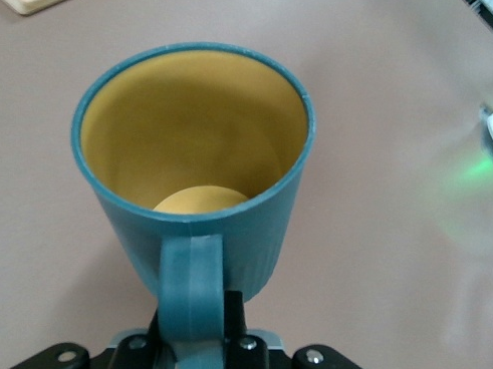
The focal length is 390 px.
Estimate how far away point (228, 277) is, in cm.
13.3
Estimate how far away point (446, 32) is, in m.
1.058
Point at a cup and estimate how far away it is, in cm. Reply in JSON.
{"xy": [193, 134], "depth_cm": 17.0}
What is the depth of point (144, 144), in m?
0.162
